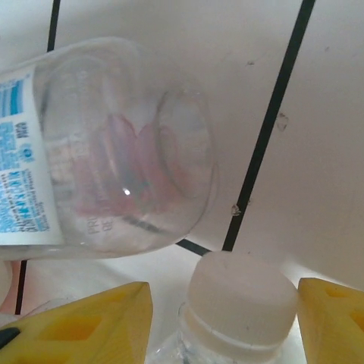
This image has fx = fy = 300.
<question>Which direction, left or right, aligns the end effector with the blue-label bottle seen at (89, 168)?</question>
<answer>The blue-label bottle seen at (89, 168)? left.</answer>
